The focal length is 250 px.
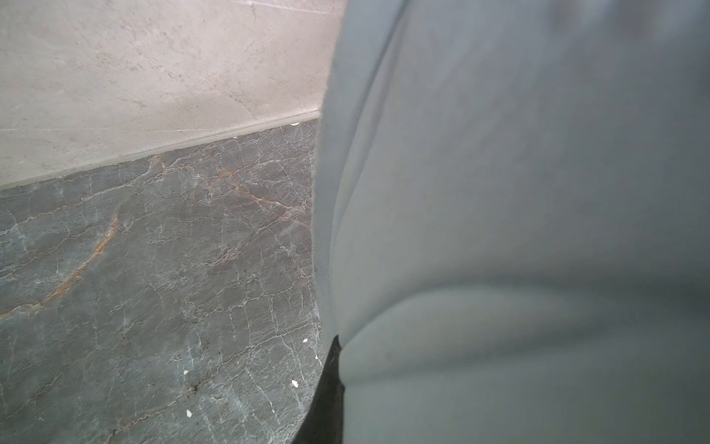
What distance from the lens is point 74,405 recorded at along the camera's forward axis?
170mm

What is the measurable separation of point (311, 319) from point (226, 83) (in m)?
0.23

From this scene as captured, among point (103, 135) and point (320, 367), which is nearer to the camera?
point (320, 367)

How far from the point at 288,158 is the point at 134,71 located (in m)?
0.14

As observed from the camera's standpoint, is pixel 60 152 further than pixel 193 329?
Yes

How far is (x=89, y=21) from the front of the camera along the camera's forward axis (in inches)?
7.14

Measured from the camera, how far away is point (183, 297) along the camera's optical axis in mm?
199

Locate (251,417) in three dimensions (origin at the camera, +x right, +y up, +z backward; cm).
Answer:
(-7.1, -13.2, -17.1)

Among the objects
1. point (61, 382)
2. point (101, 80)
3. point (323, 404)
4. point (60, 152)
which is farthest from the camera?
point (60, 152)

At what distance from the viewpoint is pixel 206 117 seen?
260 mm

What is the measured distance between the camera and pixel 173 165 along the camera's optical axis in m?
0.25

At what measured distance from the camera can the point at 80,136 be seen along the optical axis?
0.23 metres

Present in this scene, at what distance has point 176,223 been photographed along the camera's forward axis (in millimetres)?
223

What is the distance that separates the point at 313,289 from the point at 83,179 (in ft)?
0.80

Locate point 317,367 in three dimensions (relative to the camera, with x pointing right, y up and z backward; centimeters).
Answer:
(-2.8, -10.8, -18.3)

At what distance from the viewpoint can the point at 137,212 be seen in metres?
0.23

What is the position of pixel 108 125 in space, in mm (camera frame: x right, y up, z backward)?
(-235, 77, -237)

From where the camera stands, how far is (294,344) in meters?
0.19

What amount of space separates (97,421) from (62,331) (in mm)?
70

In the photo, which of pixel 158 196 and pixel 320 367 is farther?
pixel 158 196

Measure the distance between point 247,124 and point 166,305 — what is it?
0.18 m

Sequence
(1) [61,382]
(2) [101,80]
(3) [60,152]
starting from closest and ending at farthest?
(1) [61,382], (2) [101,80], (3) [60,152]

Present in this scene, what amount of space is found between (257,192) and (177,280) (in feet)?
0.31
